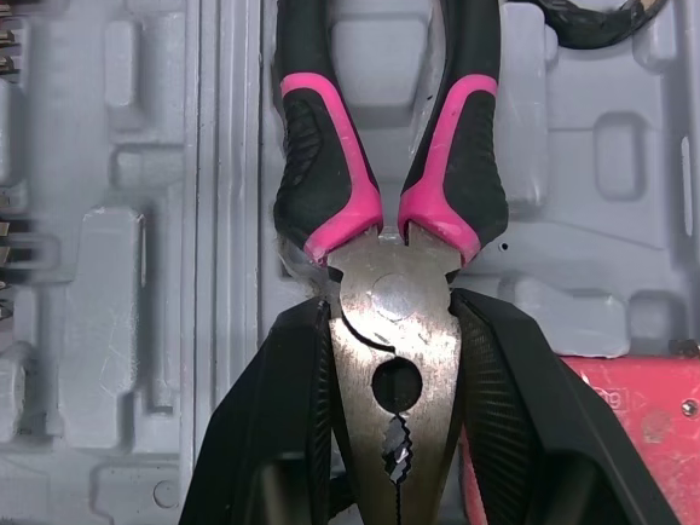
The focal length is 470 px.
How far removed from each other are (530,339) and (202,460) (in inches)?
1.96

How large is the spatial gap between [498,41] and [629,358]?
3.17 inches

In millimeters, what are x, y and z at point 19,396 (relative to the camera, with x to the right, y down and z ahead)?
(-88, 36, 123)

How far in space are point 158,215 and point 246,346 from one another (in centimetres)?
4.2

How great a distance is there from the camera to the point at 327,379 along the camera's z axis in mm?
78

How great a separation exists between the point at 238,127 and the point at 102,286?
2.13 inches

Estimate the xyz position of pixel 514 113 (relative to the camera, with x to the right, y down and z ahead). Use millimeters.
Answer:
(43, -39, 124)

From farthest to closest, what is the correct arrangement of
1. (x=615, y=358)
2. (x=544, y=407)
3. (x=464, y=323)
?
(x=615, y=358) > (x=464, y=323) > (x=544, y=407)

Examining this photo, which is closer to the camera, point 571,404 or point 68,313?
point 571,404

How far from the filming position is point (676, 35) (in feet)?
0.403

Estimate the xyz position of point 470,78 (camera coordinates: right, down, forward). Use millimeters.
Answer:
(26, -39, 101)

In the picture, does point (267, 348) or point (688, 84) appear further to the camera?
point (688, 84)

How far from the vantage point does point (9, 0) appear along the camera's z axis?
0.137 metres

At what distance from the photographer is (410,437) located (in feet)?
0.275

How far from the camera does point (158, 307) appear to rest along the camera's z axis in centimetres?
12.2

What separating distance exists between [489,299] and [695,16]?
0.099 metres

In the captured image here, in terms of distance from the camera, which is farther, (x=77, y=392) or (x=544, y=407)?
(x=77, y=392)

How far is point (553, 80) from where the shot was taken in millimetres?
125

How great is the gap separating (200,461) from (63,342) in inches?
3.19

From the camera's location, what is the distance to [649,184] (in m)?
0.122

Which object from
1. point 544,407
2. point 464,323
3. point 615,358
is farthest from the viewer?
point 615,358

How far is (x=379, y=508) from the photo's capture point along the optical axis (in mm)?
84

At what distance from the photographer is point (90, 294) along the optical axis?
4.75 inches
